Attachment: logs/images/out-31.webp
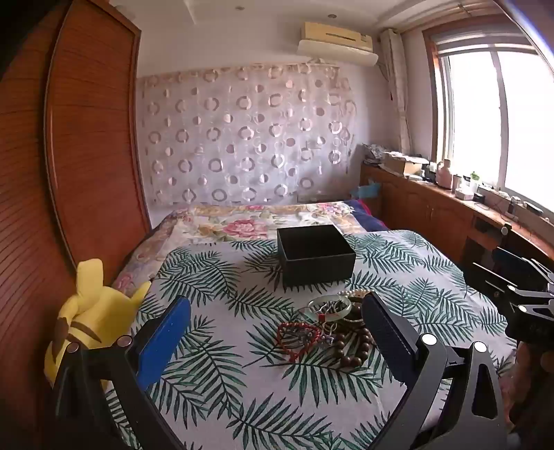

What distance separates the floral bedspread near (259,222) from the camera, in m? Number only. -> 1.34
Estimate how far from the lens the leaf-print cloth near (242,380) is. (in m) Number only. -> 0.21
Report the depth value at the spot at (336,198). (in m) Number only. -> 2.32
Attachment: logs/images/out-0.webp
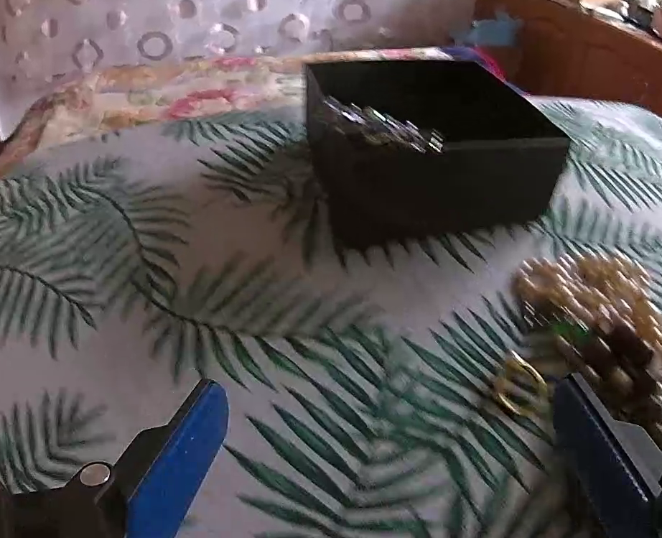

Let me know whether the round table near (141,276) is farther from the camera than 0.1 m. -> Yes
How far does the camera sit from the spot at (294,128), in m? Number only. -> 0.32
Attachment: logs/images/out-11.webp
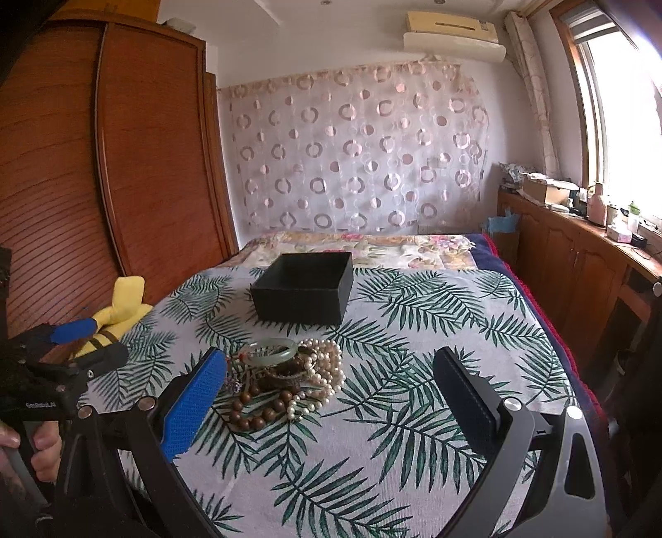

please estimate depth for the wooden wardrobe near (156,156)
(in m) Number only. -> 0.86
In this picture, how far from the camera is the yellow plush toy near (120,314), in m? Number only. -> 0.54
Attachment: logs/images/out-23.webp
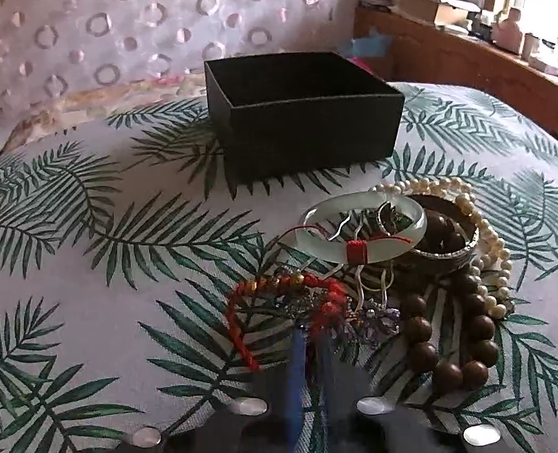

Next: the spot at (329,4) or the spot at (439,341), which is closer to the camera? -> spot at (439,341)
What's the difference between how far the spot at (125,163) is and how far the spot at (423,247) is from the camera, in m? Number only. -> 0.09
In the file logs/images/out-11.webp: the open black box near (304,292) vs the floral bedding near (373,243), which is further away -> floral bedding
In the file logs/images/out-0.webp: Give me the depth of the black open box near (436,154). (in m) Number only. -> 0.19
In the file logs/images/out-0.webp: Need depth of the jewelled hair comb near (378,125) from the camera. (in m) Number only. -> 0.19
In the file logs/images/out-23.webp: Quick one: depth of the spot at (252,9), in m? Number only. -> 1.73
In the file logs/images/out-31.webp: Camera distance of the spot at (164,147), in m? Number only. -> 1.84
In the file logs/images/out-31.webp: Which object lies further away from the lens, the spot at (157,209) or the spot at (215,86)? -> spot at (157,209)
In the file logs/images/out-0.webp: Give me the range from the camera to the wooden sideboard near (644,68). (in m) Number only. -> 1.09
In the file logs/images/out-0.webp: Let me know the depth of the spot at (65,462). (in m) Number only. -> 0.14
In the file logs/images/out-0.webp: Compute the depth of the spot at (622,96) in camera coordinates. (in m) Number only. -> 1.21
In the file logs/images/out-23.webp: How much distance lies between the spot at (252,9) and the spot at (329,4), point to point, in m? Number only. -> 0.49
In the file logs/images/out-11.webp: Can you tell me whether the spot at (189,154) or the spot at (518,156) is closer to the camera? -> spot at (189,154)
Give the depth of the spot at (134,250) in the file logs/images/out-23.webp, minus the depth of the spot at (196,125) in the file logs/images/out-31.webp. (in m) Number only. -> -1.62
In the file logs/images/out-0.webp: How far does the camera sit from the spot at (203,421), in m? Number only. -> 0.10
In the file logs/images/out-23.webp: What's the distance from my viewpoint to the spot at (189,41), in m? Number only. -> 1.75
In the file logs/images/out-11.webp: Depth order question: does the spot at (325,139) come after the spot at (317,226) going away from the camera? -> No
